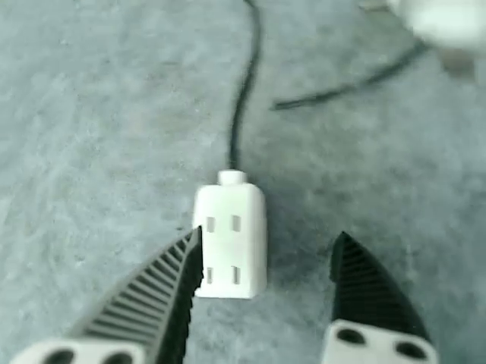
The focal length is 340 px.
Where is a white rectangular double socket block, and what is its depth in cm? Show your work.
Location: (230, 211)
Opposite edges: (230, 170), (230, 297)
Apparent size = 297 − 170 = 127 px
Physical size ≈ 5.7 cm
Distance = focal length × physical size ÷ apparent size = 340 × 5.7 ÷ 127 = 15.3 cm
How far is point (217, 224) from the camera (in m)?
0.152
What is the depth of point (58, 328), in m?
0.201
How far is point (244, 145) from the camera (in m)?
0.177
